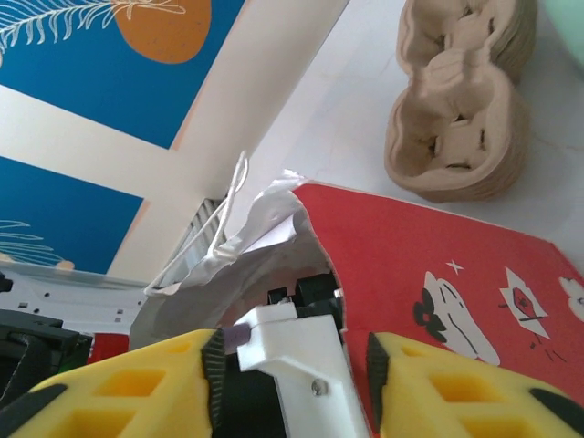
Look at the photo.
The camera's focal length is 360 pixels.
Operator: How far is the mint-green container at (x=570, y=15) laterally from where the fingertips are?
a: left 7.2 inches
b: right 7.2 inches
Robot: b
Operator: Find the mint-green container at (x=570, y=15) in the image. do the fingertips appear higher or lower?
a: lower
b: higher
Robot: a
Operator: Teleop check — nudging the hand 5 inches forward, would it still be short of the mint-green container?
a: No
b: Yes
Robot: b
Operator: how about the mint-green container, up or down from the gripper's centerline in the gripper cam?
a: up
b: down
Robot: a
